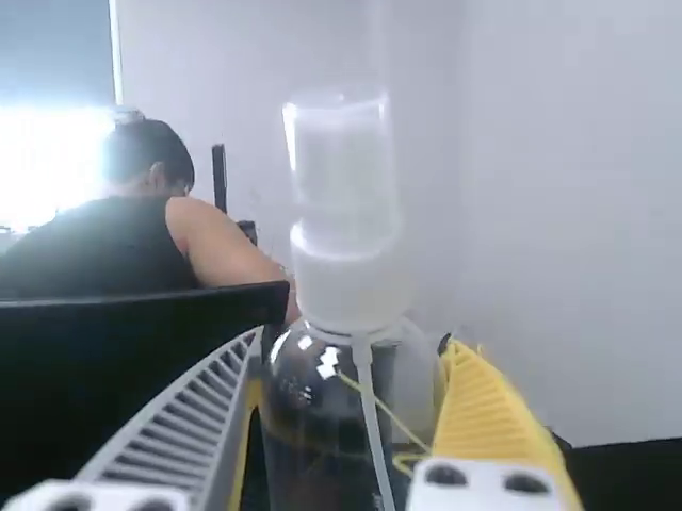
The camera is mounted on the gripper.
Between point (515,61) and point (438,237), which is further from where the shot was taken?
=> Point (438,237).
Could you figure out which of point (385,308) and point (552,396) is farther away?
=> Point (552,396).
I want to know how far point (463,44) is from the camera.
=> 1.47 metres.
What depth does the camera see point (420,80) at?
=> 1.56 metres.
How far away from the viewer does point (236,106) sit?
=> 1.83 metres.
